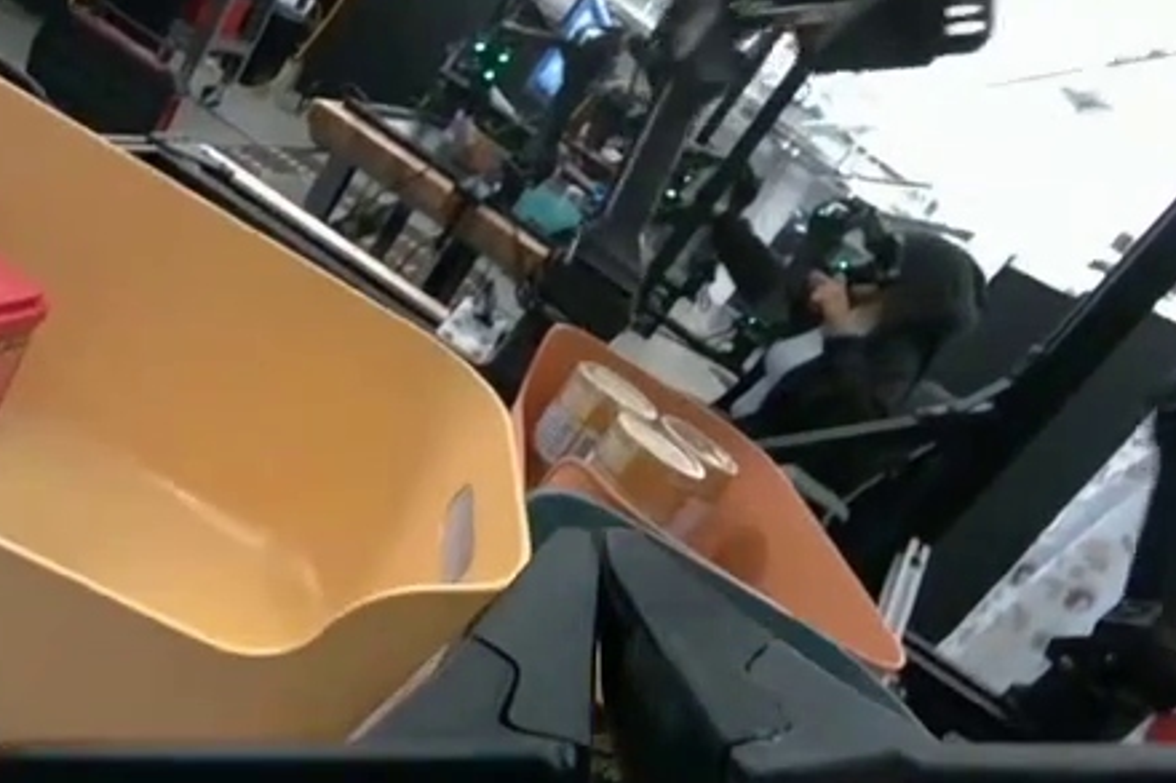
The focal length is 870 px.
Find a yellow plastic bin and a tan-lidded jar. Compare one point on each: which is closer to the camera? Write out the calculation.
Yellow plastic bin: at (228, 535), depth: about 38.1 cm
Tan-lidded jar: at (650, 466), depth: about 47.4 cm
Comparison: 38.1 < 47.4
Answer: yellow plastic bin
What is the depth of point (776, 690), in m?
0.065
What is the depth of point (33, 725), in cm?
23.7
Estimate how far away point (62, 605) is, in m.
0.215
